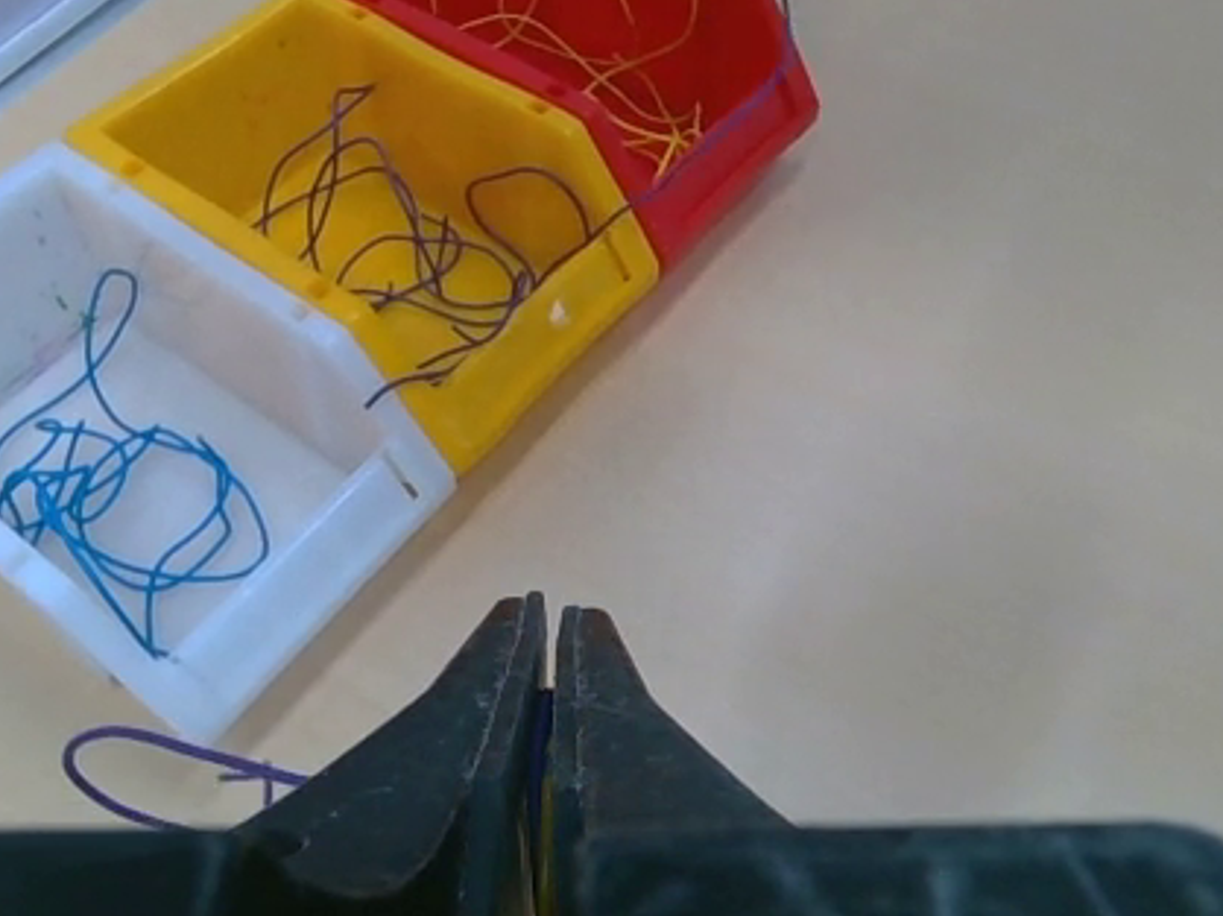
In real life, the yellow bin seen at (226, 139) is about 7.1 inches long.
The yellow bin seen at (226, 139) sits 17.4 inches from the camera.
